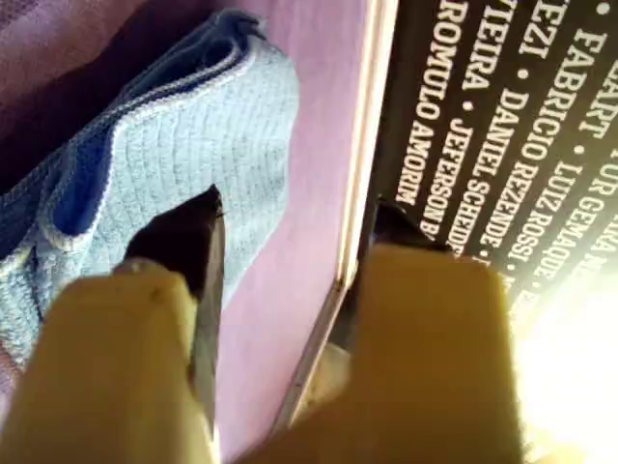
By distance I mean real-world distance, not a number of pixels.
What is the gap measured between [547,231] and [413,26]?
0.326 meters

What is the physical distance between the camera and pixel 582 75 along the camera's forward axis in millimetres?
497

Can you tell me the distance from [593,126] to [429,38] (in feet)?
0.645

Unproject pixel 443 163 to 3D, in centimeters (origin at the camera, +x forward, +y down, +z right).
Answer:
(64.8, -9.7, 19.6)

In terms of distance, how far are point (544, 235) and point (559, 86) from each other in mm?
224

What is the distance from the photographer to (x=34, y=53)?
0.169 meters

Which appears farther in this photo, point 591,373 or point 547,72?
point 591,373

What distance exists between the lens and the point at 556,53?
49.1 centimetres

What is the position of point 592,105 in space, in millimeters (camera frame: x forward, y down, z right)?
(516, -137, 309)

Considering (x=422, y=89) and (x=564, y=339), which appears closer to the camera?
(x=422, y=89)

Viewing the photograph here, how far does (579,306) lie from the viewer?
0.740 metres

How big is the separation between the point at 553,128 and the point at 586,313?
0.338 metres

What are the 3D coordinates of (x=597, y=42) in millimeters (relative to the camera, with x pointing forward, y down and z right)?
(469, -184, 286)

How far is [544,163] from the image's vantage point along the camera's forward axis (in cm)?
58.8

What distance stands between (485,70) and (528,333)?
490 mm

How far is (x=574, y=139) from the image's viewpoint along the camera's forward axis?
55.0 cm

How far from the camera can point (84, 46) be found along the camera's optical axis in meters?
0.186

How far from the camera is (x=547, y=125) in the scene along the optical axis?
55.0 cm

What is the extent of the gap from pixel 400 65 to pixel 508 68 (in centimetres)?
11.3

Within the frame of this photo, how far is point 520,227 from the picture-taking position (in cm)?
67.5

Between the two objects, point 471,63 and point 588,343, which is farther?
point 588,343
